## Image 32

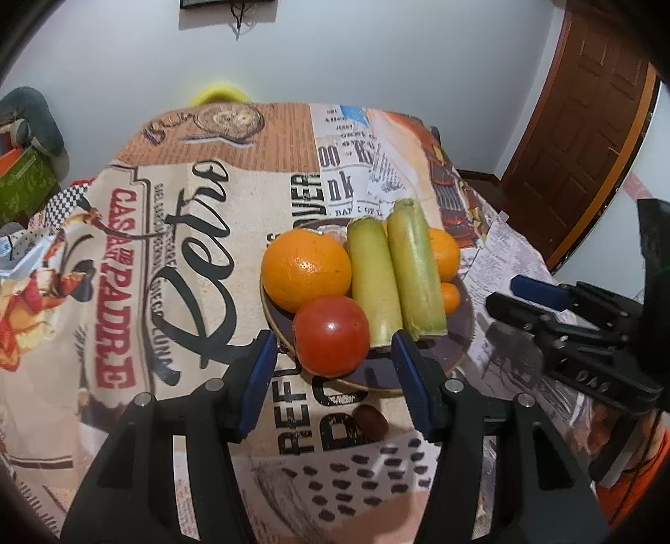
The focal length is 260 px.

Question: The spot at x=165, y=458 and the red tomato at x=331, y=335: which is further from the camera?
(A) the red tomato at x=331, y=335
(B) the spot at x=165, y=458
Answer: A

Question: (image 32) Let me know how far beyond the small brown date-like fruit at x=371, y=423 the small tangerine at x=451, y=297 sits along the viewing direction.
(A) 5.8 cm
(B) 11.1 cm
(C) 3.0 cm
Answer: A

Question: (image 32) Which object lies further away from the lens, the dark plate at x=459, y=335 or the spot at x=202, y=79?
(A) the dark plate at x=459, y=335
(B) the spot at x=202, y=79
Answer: B

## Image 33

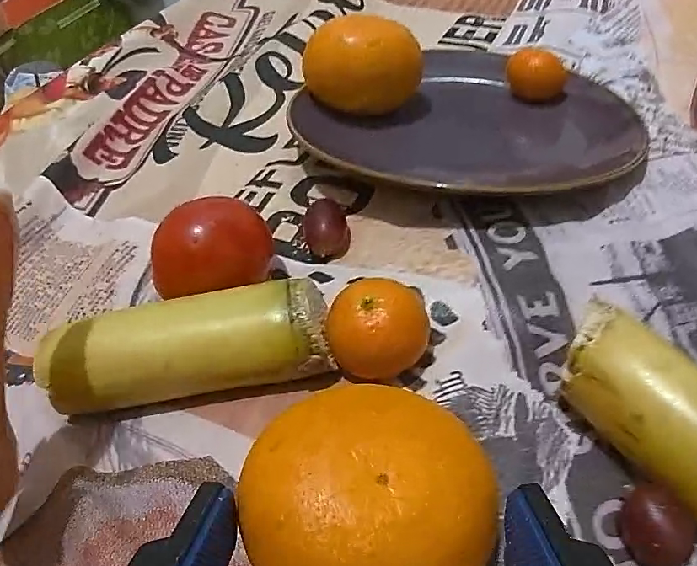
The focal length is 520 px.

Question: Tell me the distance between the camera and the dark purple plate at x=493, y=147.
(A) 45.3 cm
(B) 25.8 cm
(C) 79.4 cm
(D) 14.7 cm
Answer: B

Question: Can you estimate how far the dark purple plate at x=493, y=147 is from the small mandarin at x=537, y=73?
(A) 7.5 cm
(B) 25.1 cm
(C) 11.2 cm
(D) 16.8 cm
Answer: A

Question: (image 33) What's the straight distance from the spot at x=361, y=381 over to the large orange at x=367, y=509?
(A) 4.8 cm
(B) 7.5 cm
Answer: B

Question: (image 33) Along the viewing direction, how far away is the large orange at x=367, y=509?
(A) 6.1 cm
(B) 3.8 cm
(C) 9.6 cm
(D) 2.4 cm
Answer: C

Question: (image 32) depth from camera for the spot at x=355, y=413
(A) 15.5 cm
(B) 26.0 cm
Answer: A

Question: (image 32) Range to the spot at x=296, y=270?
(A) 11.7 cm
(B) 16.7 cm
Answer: B

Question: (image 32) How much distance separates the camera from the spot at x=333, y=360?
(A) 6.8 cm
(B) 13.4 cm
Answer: B

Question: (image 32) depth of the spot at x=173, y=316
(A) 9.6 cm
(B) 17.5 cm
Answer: B

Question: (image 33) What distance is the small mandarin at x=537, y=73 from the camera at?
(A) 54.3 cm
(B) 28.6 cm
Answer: B

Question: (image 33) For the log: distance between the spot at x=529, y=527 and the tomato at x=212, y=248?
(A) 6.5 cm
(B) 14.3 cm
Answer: B

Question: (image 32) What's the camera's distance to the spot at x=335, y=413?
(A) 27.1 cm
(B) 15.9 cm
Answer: B

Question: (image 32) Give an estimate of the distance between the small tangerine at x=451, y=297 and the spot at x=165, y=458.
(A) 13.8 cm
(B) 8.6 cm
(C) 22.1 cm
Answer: C

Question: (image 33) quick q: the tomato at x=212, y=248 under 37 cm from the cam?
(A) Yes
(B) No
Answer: A

